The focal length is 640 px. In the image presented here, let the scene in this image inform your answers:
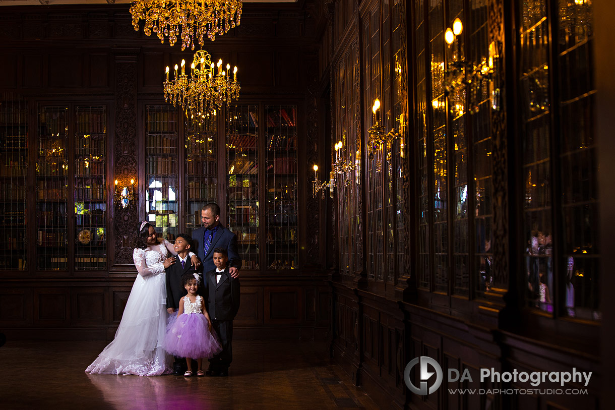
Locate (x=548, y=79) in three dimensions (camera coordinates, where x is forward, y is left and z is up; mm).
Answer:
(3035, -1152, 597)

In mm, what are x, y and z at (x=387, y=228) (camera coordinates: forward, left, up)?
(6211, -781, -232)

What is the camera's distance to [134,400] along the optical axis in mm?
6156

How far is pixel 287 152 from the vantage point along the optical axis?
11.5 metres

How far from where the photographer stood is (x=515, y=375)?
3.08m

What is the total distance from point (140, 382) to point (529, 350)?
17.7 ft

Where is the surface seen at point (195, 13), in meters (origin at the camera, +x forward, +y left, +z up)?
(7.71, 1.36, 2.32)

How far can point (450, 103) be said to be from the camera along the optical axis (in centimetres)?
435

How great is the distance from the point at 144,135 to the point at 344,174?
14.2ft

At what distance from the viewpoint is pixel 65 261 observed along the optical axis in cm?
1135

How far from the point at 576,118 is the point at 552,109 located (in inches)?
6.1

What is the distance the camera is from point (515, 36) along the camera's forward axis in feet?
11.1

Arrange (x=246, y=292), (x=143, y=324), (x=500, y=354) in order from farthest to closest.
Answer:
1. (x=246, y=292)
2. (x=143, y=324)
3. (x=500, y=354)

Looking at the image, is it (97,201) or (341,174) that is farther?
(97,201)

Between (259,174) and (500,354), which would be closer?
(500,354)

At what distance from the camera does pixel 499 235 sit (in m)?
3.41

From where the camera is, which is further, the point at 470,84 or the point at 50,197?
the point at 50,197

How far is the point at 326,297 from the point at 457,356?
7.14 meters

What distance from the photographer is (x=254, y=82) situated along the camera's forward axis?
1150 cm

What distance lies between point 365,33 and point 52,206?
6.93 meters

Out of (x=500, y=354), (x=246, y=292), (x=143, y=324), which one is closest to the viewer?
(x=500, y=354)

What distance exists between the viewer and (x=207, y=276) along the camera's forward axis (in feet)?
25.5

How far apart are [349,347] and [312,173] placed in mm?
4020
